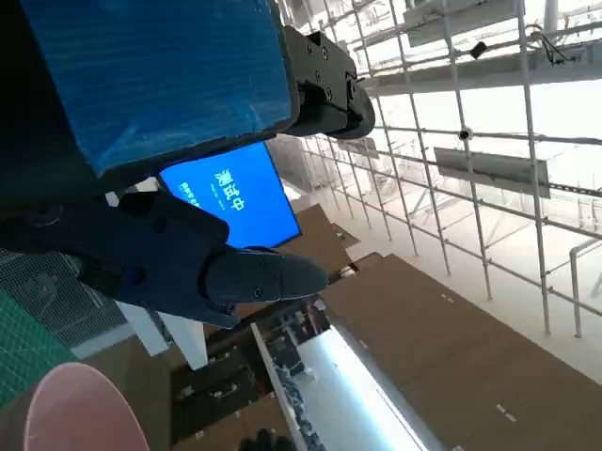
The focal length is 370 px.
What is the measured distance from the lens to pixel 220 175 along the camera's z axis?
1127mm

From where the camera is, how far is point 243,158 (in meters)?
1.142

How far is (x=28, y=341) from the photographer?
1.497 ft

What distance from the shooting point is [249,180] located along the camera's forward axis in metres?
1.169

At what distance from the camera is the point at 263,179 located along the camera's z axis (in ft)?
3.896

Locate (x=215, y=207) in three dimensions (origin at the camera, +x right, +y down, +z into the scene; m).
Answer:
(-0.260, -0.064, 1.145)

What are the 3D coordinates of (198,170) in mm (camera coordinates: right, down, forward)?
(-303, -171, 1097)

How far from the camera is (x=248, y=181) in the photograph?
116.8 centimetres

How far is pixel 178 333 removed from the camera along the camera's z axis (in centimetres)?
104.0

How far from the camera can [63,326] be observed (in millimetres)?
1299

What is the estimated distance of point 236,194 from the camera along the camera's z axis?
116.2 cm
